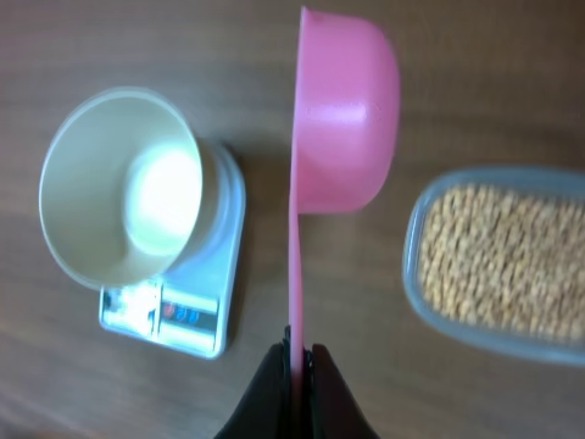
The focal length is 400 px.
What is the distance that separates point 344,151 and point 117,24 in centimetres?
49.3

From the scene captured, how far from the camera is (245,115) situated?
0.41 meters

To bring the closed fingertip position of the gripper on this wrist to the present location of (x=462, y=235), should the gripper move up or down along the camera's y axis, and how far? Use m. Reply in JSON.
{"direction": "up", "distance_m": 0.023}

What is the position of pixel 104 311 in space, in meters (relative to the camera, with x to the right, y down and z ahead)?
(-0.203, 0.099, 0.427)

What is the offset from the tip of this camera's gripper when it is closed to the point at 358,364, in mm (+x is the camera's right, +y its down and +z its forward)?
(58, 95, 259)

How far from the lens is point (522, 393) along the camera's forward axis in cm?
31.1

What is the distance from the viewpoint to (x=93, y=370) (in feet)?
1.46

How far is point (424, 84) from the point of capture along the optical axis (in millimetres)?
359

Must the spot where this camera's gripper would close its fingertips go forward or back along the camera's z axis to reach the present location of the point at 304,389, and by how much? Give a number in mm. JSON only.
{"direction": "back", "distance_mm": 17}

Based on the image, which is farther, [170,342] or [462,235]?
[170,342]

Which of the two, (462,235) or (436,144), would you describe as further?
(436,144)

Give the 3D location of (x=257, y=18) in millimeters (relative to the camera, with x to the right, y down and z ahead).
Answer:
(-37, -214, 420)

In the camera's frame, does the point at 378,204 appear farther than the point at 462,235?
Yes

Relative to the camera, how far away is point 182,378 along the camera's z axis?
410 mm

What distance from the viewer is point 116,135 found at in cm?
37.4

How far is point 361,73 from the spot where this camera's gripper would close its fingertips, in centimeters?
7.4

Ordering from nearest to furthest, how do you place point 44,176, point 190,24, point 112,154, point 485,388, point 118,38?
point 485,388, point 44,176, point 112,154, point 190,24, point 118,38

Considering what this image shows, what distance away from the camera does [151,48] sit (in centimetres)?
46.2

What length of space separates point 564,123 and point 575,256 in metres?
0.12

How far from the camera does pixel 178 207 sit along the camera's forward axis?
0.39m

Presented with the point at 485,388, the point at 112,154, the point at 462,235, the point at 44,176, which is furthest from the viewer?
the point at 112,154

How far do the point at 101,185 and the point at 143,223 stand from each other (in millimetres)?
54

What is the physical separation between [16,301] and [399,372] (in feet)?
1.51

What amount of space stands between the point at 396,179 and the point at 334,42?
0.891ft

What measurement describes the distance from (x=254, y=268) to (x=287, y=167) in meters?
0.11

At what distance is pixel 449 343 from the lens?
13.07 inches

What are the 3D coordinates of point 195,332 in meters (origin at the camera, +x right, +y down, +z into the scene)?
(-0.095, 0.111, 0.390)
